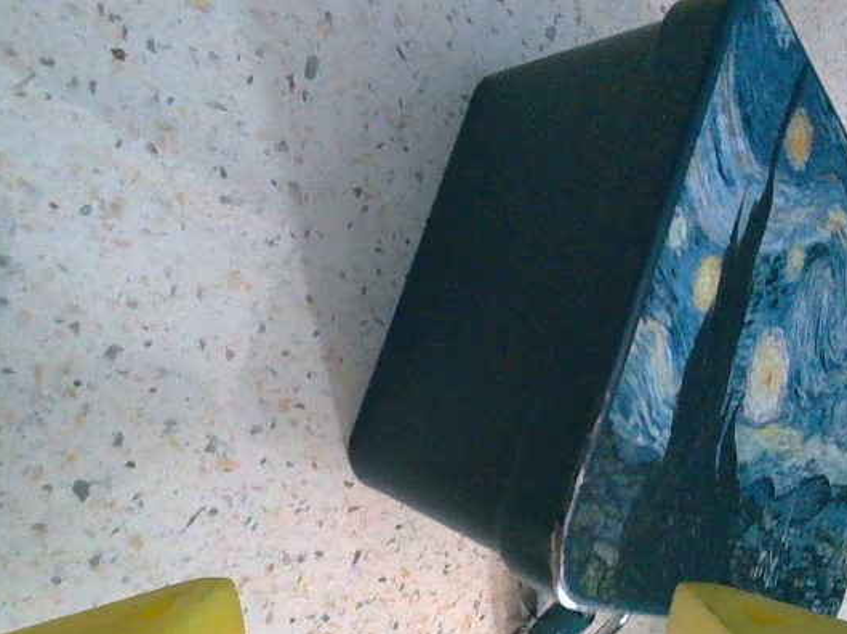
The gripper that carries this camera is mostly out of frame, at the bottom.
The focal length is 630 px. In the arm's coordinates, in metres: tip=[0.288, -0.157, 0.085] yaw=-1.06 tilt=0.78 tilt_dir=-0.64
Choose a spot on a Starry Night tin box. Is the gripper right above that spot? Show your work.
Starry Night tin box: at (646, 359)
Going straight down, the gripper lands at: (244, 484)
Gap right in the image ≈ 0.045 m
Gap up in the image ≈ 0.034 m
Image right, in the arm's axes = (cos(yaw), sin(yaw)) = (cos(-1.06), sin(-1.06)) = (0.489, -0.872)
Image up, in the arm's axes = (-sin(yaw), cos(yaw)) = (0.872, 0.489)
Move = gap right × image right + gap up × image up = 0.045 × (0.489, -0.872) + 0.034 × (0.872, 0.489) = (0.052, -0.023) m
New position = tip + move = (0.288, -0.157) + (0.052, -0.023) = (0.340, -0.180) m
Length of the move = √(0.052² + (-0.023)²) = 0.057 m
Lined up (within 0.02 m)? 0.057 ≥ 0.02, so no
